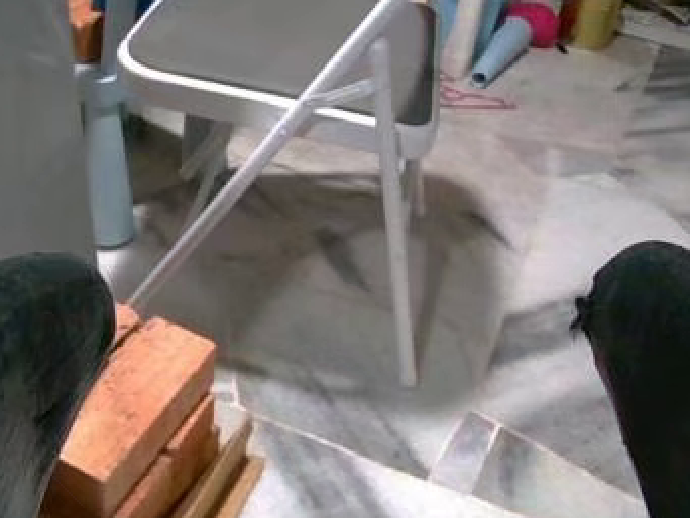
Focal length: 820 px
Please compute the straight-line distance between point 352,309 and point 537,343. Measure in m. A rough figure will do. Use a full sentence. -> The real-world distance between point 352,309 and point 537,343 is approximately 0.27 metres.
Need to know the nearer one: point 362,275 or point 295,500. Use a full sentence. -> Out of point 362,275 and point 295,500, closest to the camera is point 295,500.
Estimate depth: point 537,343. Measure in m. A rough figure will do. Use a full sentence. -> Point 537,343 is at a depth of 1.20 metres.
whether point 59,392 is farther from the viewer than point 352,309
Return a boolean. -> False
